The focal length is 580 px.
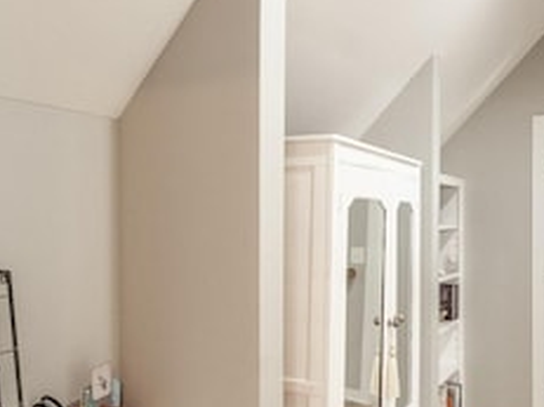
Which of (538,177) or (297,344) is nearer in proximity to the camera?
(297,344)

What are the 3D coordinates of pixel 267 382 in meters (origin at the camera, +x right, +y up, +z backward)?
(0.01, -0.48, -1.56)

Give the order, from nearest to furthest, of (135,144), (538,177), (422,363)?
(135,144), (422,363), (538,177)

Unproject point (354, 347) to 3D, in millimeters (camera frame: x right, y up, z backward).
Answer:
(298, -490, -1942)

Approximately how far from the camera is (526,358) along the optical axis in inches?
136

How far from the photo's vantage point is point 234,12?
1.60 m

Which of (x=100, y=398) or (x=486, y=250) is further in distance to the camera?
(x=486, y=250)

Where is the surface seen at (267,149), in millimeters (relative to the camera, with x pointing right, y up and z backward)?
(7, 139, -1551)

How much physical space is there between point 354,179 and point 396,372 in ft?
2.69

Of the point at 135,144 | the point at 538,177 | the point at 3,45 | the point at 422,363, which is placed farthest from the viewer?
the point at 538,177

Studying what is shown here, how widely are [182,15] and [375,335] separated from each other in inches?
49.0

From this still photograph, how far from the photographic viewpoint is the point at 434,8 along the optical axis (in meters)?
2.46

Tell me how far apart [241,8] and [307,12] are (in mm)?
505

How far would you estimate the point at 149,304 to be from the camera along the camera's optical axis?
1.79 meters

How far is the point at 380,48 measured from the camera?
2428mm

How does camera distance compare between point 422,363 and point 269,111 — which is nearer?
point 269,111

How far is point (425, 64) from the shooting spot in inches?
108

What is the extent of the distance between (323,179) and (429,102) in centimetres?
119

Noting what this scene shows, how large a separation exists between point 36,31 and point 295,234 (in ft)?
2.79

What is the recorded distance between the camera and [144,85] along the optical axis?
1816 mm

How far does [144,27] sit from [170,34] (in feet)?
0.26

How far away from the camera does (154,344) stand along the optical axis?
5.82ft

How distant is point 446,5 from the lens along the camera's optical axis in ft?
8.19
